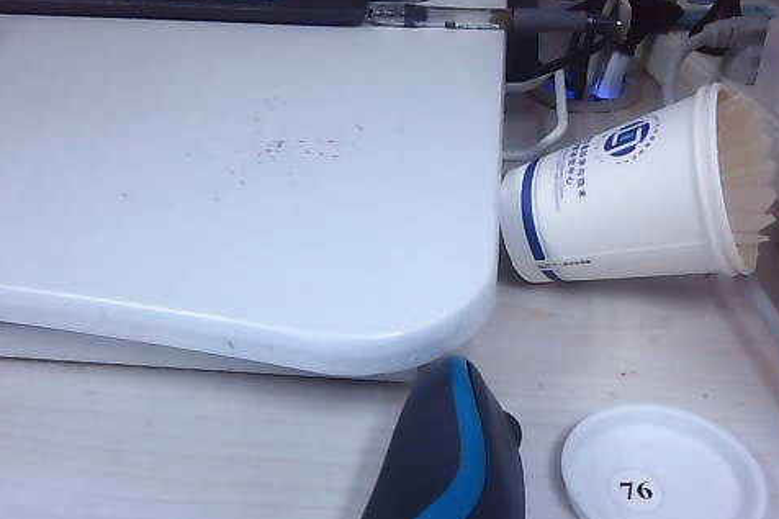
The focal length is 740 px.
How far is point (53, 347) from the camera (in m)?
0.297
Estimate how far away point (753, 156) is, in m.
0.305
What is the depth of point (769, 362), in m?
0.311
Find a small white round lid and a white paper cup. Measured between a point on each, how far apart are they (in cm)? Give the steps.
Small white round lid: pixel (665, 483), depth ~ 26.2 cm
White paper cup: pixel (637, 187), depth ~ 28.6 cm
Offset across the image ~ 11.0 cm
Depth offset = 28.6 - 26.2 = 2.4 cm
Distance = sqrt(offset across the image**2 + depth offset**2) = sqrt(11.0**2 + 2.4**2) = 11.3 cm
